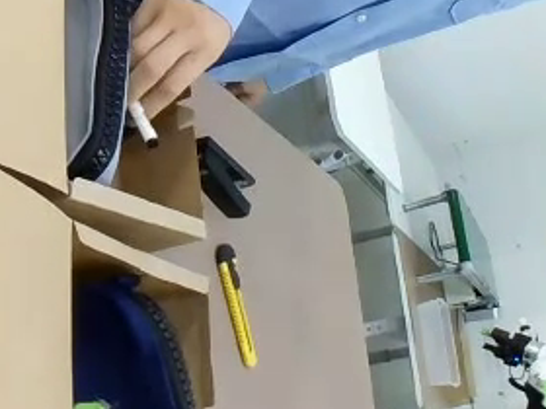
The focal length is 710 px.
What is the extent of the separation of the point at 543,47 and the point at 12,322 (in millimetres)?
3479

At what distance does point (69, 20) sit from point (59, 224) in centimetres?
16.6

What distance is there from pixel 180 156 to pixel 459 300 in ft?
7.897

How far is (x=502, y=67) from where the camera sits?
3.517 meters

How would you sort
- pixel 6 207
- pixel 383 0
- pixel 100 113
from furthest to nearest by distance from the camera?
pixel 383 0
pixel 100 113
pixel 6 207

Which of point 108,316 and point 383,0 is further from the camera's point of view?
point 383,0

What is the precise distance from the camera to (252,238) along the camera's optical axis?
905 millimetres

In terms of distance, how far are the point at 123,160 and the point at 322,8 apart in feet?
1.224

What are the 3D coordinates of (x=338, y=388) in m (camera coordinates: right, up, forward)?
(0.101, -0.287, 1.076)

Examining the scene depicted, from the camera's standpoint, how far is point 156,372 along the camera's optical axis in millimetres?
467

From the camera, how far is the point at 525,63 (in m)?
3.472

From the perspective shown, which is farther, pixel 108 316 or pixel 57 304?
pixel 108 316

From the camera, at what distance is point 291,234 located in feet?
3.402

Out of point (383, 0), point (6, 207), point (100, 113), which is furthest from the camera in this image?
point (383, 0)

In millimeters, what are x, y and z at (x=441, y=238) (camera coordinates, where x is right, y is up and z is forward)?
(667, -133, 2743)

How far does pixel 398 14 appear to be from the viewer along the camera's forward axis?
89.0 cm

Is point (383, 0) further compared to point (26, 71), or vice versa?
point (383, 0)

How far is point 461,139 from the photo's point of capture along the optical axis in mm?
4058

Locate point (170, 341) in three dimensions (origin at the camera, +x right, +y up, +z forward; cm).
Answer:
(-7.3, -9.7, 49.1)

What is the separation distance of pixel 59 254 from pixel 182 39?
0.235 m

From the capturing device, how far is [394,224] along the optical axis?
7.667ft

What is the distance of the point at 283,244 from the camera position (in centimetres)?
99.6

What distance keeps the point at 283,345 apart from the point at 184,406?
46.8 centimetres
